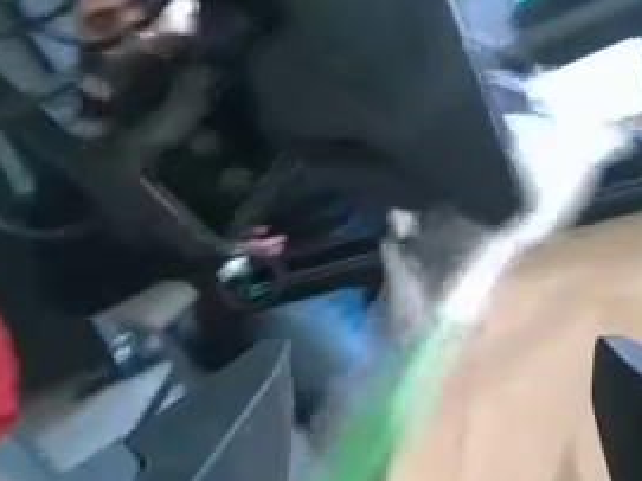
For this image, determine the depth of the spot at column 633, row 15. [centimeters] 85.0 cm
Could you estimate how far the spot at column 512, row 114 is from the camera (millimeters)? 180 mm
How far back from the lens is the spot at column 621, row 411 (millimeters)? 92 mm
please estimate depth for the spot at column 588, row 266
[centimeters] 57.4 cm
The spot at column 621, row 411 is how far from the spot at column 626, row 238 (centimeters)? 52.7 cm
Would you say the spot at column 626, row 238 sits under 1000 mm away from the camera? yes
